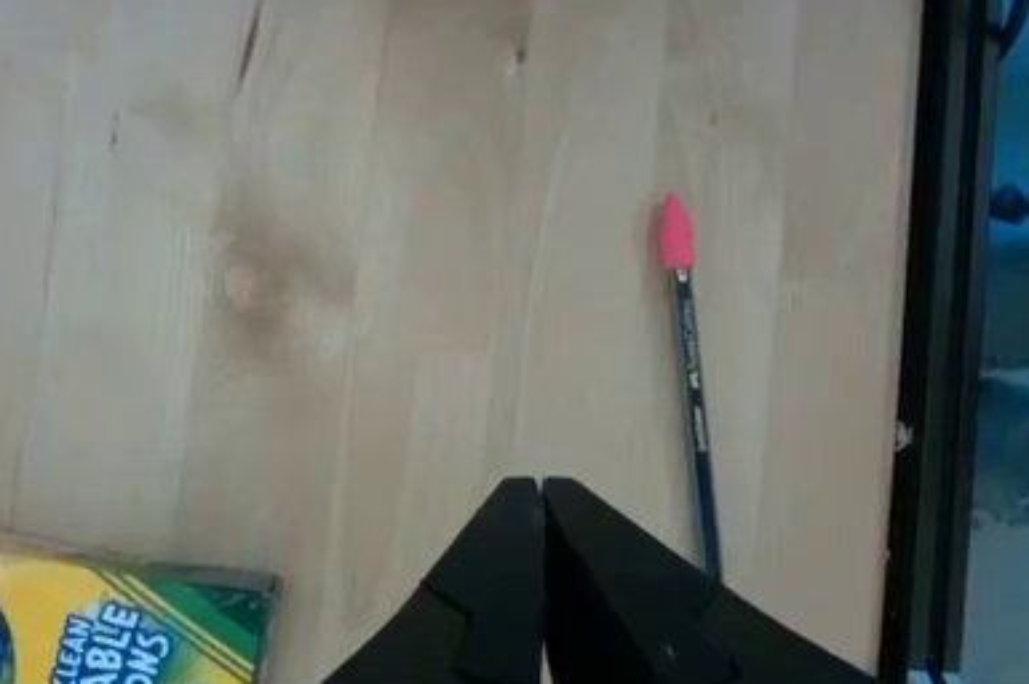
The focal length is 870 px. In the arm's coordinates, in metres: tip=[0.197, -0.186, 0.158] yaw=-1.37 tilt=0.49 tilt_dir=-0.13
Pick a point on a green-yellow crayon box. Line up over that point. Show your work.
Green-yellow crayon box: pixel (6, 615)
Going straight down, the gripper lands at: (396, 495)
Gap right in the picture ≈ -0.105 m
Gap up in the picture ≈ -0.031 m
Picture right, in the arm's axes = (cos(yaw), sin(yaw)) = (cos(-1.37), sin(-1.37)) = (0.199, -0.980)
Picture up, in the arm's axes = (-sin(yaw), cos(yaw)) = (0.980, 0.199)
Move = gap right * picture right + gap up * picture up = -0.105 * (0.199, -0.980) + (-0.031) * (0.980, 0.199) = (-0.051, 0.097) m
Target = tip + move = (0.197, -0.186) + (-0.051, 0.097) = (0.146, -0.089) m
Length of the move = sqrt((-0.051)^2 + 0.097^2) = 0.110 m
Lined up already (within 0.02 m)? 0.110 >= 0.02, so no
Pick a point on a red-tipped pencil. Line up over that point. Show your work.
Red-tipped pencil: pixel (672, 217)
Going straight down, the gripper lands at: (396, 495)
Gap right in the picture ≈ 0.091 m
Gap up in the picture ≈ 0.091 m
Picture right, in the arm's axes = (cos(yaw), sin(yaw)) = (cos(-1.37), sin(-1.37)) = (0.199, -0.980)
Picture up, in the arm's axes = (-sin(yaw), cos(yaw)) = (0.980, 0.199)
Move = gap right * picture right + gap up * picture up = 0.091 * (0.199, -0.980) + 0.091 * (0.980, 0.199) = (0.107, -0.071) m
Target = tip + move = (0.197, -0.186) + (0.107, -0.071) = (0.304, -0.257) m
Length of the move = sqrt(0.107^2 + (-0.071)^2) = 0.128 m
Lined up already (within 0.02 m)? 0.128 >= 0.02, so no
